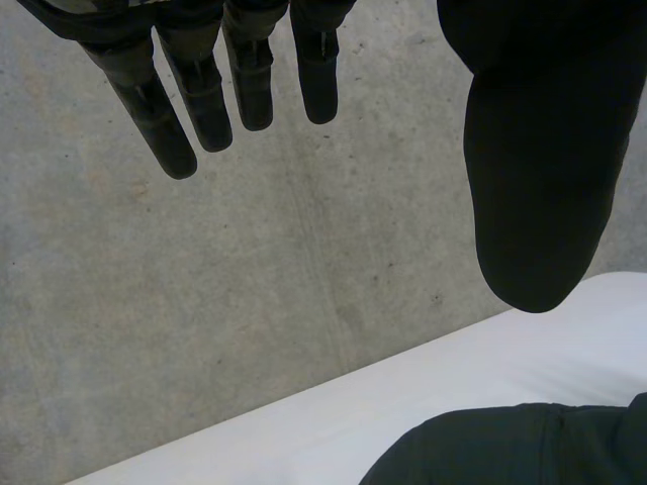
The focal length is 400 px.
> Which sits closer to the camera, point (34, 385) or point (459, 237), in this frame?
Point (34, 385)
> Straight-line distance, point (220, 167) to point (255, 322) (cm)? A rough figure will do.
27 centimeters
> Compute the depth difference, point (255, 322) minus point (592, 412). Use cm. A rough figure will do.
34 centimeters
> Less than 28 centimeters between the lens and point (220, 167)? Write 1 for yes and 0 for no.
0
> In this picture, how far from the camera is point (393, 166) (cm)? A rough figure will do.
75 centimeters
> Now find how far point (393, 166) is from point (314, 330). Use cm. A rough figure will do.
34 centimeters
> Estimate the distance between the camera and point (314, 330). Use cm. A rough figure will do.
71 centimeters
